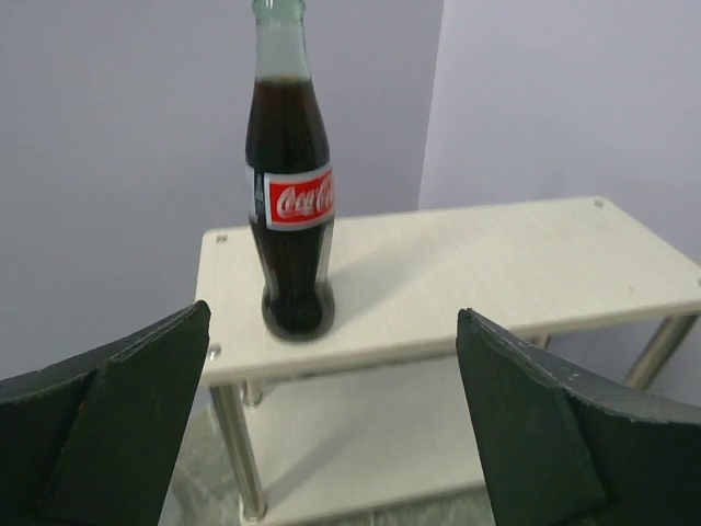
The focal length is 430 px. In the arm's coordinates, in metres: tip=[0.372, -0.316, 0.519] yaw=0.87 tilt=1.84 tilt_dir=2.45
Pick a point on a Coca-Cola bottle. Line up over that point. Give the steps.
Coca-Cola bottle: pixel (290, 175)
Where the gripper would land: (332, 524)
Gap right in the picture ≈ -0.031 m
Gap up in the picture ≈ 0.131 m
Picture right, in the arm's axes = (cos(yaw), sin(yaw)) = (cos(0.87), sin(0.87)) = (0.645, 0.764)
Picture up, in the arm's axes = (-sin(yaw), cos(yaw)) = (-0.764, 0.645)
Move = gap right * picture right + gap up * picture up = -0.031 * (0.645, 0.764) + 0.131 * (-0.764, 0.645) = (-0.120, 0.061) m
New position = tip + move = (0.372, -0.316) + (-0.120, 0.061) = (0.252, -0.255) m
Length of the move = sqrt((-0.120)^2 + 0.061^2) = 0.135 m
Lined up to begin with (within 0.02 m)? 0.135 >= 0.02, so no
